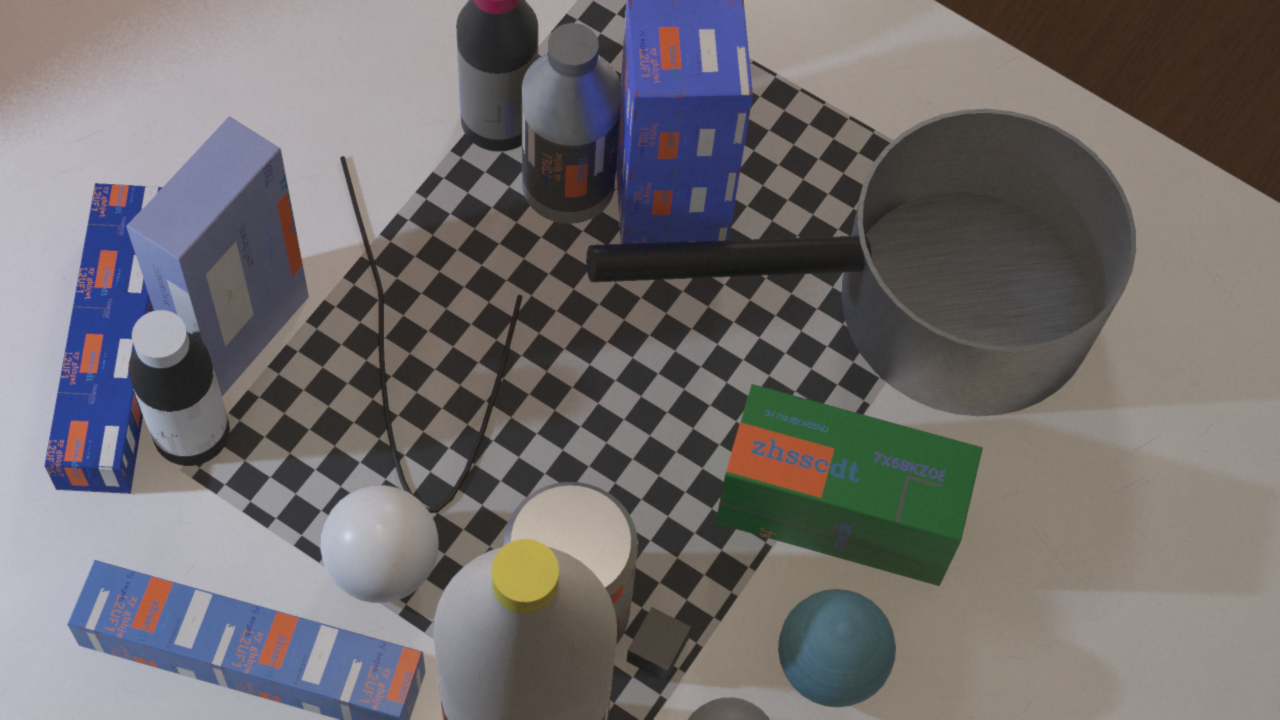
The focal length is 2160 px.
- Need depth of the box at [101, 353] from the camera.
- 1.30 metres.
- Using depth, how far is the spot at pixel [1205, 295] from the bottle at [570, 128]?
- 0.43 metres.
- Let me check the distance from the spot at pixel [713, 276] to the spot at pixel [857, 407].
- 0.14 metres.
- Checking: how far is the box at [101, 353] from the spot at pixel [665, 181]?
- 0.36 metres.
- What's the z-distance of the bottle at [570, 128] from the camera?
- 1.30 metres.
